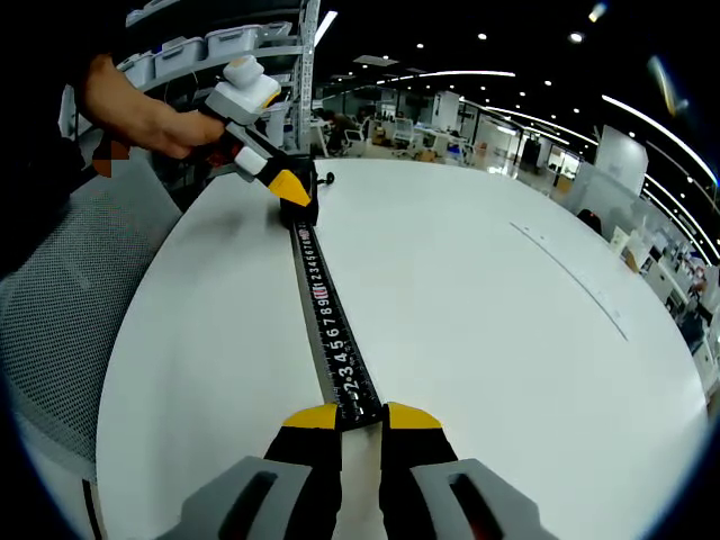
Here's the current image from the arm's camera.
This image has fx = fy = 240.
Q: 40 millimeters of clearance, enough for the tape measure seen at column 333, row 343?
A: Yes.
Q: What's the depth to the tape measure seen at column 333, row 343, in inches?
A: 5.6 inches.
